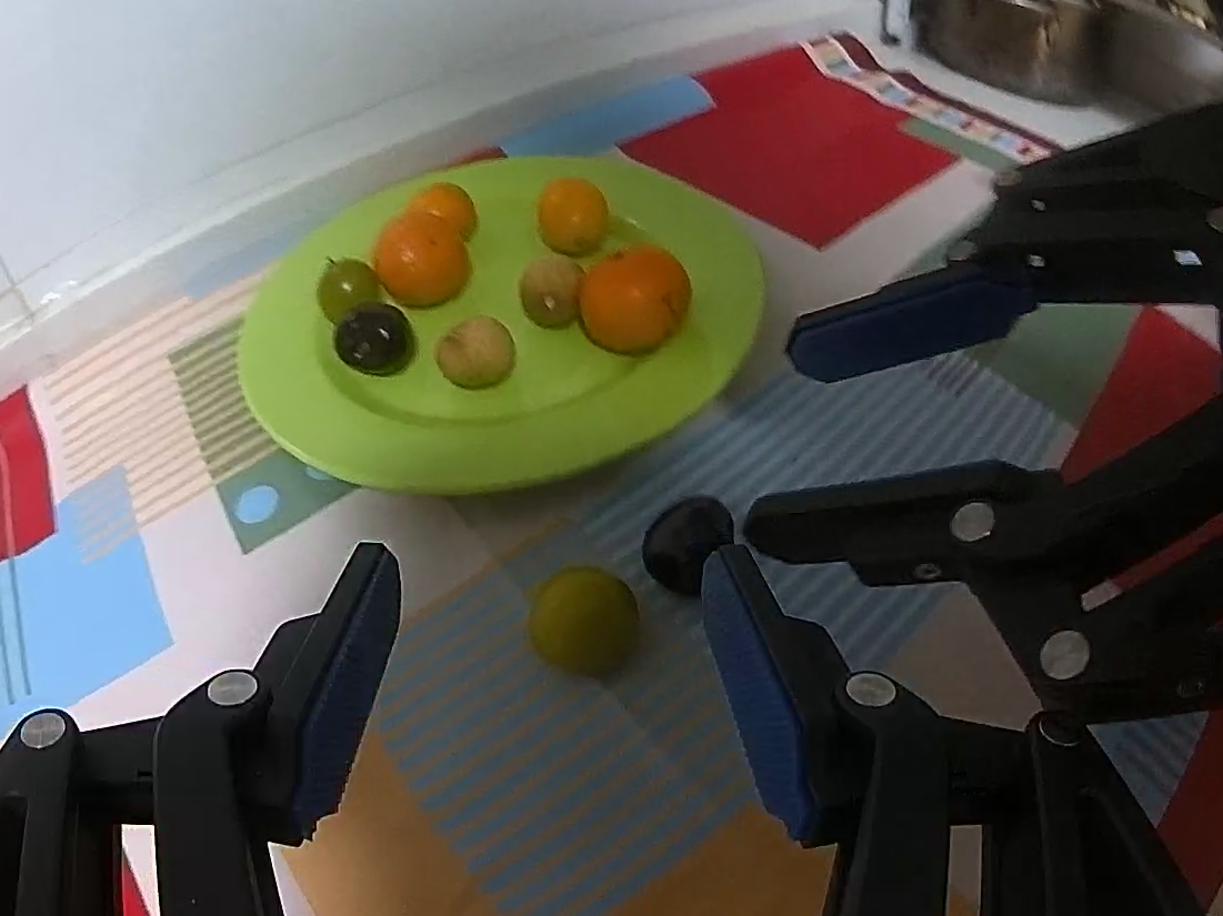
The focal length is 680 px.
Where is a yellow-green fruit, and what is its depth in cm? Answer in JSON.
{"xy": [587, 615], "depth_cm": 16.3}
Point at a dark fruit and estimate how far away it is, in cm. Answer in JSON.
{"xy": [377, 340], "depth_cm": 24.8}
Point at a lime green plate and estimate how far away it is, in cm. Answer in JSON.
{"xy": [573, 405], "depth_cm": 23.1}
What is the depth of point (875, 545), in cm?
10.0
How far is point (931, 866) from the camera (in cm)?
4.6
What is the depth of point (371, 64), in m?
0.325
